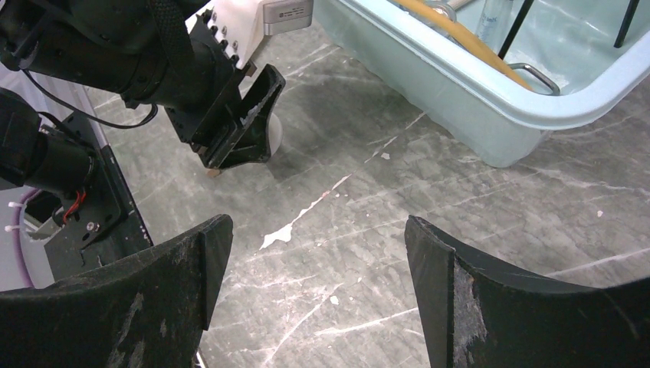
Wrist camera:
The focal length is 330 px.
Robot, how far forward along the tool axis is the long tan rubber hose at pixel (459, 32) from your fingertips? 150 millimetres in the pointing direction.
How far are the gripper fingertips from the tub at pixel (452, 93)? Something like 131 millimetres.
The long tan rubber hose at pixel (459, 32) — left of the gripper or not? nope
